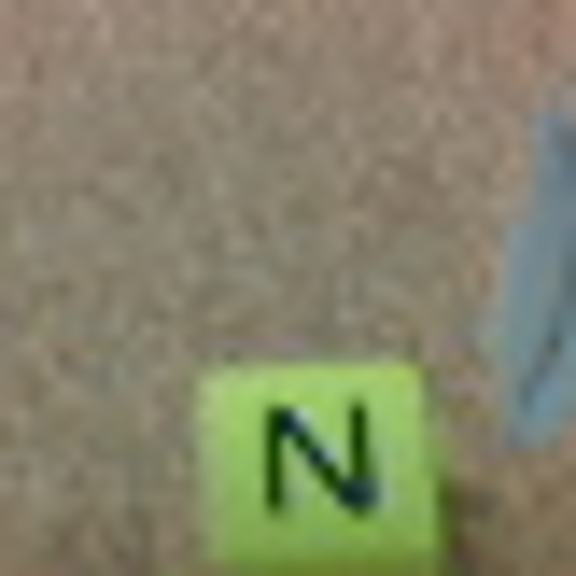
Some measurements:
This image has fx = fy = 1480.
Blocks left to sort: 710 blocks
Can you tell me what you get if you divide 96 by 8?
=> 96 divided by 8 is 12.
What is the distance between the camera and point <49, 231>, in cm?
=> The estimated depth of point <49, 231> from the camera is 27.2cm.
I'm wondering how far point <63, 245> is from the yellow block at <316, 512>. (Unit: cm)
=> distance from the yellow block at <316, 512> to point <63, 245> is roughly 9.1cm
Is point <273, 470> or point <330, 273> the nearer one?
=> Out of point <273, 470> and point <330, 273>, closest to the camera is point <273, 470>.
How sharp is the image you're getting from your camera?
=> Blurry and low in detail.
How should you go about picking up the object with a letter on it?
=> Close the gripper gently on two opposite sides of the block and lift it straight up.
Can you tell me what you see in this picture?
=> A yellow-green block marked with a dark letter N sits on a speckled tan surface, with part of a grey-blue object at the right edge.
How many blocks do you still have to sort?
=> I still have 710 blocks to sort.
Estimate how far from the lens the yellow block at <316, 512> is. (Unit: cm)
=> The range from the camera to the yellow block at <316, 512> is 20.0cm.
